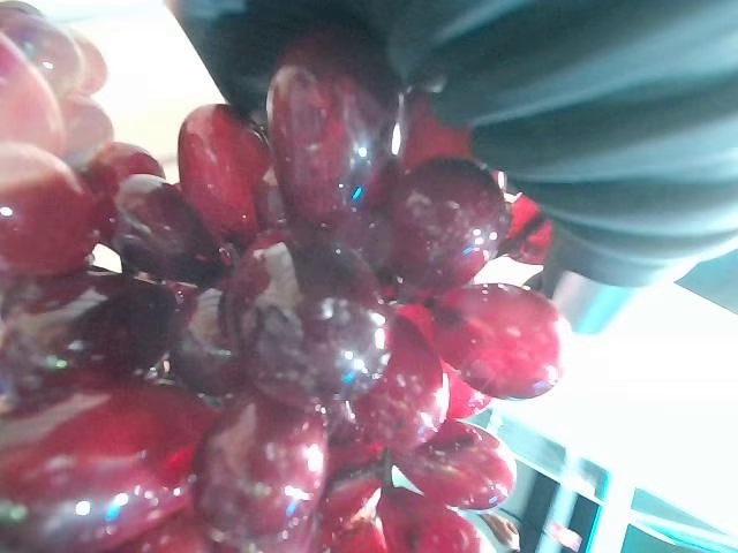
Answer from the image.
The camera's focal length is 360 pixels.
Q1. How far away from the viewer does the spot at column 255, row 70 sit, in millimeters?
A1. ~70 millimeters

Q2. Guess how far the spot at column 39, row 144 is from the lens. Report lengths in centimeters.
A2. ~8.4 centimeters

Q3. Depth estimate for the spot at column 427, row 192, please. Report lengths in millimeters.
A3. ~69 millimeters

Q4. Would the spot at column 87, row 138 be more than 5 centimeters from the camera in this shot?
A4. Yes

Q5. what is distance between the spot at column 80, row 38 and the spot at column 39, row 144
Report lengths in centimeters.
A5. ~4.3 centimeters

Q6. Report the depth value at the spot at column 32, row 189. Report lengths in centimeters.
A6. ~7.3 centimeters

